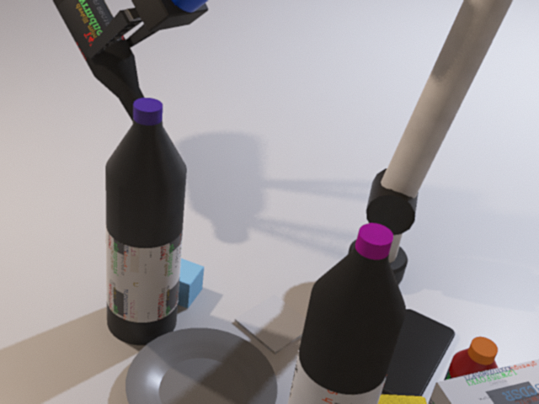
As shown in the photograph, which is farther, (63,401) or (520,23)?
(520,23)

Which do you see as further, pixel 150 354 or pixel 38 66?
pixel 38 66

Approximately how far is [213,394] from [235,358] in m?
0.058

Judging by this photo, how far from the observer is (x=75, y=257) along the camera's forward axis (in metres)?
1.023

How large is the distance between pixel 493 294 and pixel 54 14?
1.150 meters

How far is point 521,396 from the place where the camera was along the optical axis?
25.86 inches

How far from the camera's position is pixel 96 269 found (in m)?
1.009

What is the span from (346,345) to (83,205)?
596mm

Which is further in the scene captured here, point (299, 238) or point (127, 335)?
point (299, 238)

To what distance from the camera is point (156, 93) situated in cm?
142.9

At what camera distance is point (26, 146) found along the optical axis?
4.036ft

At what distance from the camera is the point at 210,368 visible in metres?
0.888

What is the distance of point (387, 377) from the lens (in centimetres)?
90.4

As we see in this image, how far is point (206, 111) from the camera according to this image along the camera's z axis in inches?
55.00

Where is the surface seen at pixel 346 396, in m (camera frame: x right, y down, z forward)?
(0.071, 0.180, 0.687)

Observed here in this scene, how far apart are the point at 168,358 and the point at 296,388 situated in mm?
216

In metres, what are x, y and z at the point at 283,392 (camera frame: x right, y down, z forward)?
(0.016, 0.226, 0.876)
